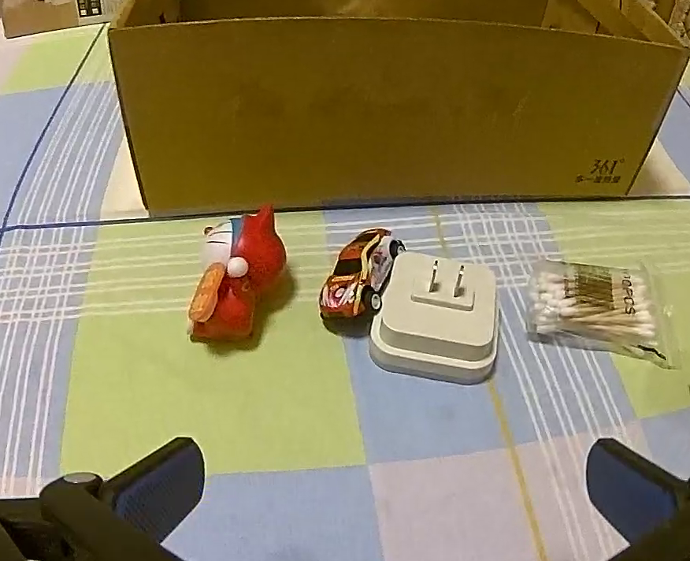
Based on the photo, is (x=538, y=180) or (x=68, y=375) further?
(x=538, y=180)

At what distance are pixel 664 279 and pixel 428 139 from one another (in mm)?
181

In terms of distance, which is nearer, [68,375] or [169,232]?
[68,375]

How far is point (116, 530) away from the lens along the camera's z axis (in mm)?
77

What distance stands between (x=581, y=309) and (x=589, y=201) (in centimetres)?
12.7

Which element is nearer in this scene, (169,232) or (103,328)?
(103,328)

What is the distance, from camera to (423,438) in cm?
27.2

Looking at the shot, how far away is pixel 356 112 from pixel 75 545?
10.98 inches

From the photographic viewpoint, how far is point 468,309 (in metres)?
0.289

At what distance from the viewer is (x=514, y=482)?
25.7 centimetres

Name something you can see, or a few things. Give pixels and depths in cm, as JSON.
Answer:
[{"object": "small orange-and-black toy car", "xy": [360, 281], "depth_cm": 29.9}, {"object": "white square plug adapter", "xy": [437, 317], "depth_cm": 28.6}, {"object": "open brown cardboard box", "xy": [398, 116], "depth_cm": 32.2}, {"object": "blue-and-green checked tablecloth", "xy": [272, 425], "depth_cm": 27.4}]

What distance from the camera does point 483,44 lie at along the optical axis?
0.288 meters

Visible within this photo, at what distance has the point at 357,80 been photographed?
0.987 ft

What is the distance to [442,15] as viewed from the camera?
487 millimetres

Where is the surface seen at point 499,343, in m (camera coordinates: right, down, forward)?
(0.084, 0.034, 0.311)

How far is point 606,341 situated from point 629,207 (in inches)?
5.42

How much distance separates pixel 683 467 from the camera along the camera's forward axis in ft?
0.854

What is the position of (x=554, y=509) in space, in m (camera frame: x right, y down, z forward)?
(0.097, 0.107, 0.248)
